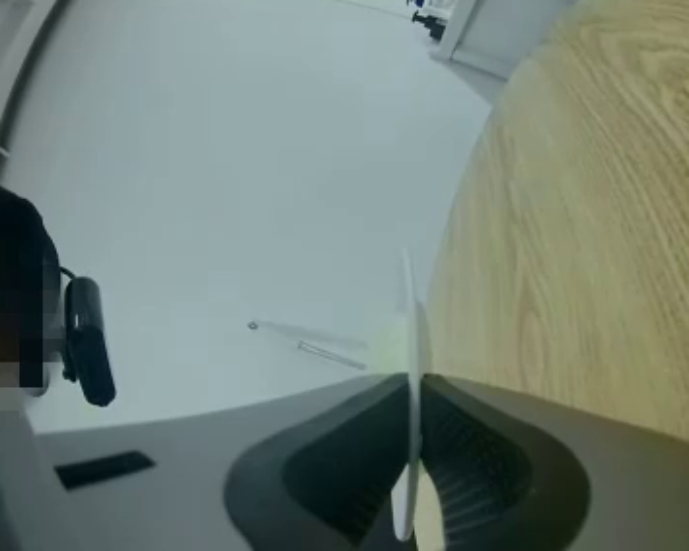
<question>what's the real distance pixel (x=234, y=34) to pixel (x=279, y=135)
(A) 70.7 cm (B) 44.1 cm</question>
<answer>B</answer>
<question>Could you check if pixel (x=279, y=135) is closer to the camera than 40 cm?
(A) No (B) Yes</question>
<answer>A</answer>
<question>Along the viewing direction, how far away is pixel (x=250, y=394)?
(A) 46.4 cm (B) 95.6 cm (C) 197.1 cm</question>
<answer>B</answer>
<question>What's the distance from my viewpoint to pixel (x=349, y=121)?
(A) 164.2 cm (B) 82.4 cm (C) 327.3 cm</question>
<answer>B</answer>
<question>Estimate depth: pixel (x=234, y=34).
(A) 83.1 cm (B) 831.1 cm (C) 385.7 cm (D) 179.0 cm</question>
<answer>A</answer>
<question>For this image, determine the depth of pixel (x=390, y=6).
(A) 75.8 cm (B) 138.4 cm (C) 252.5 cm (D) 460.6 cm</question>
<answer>A</answer>
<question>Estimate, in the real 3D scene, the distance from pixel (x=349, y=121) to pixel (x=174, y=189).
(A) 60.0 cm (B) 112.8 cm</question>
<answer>A</answer>
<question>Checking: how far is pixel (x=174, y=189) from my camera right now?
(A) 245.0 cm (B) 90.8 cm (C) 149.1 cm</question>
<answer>B</answer>
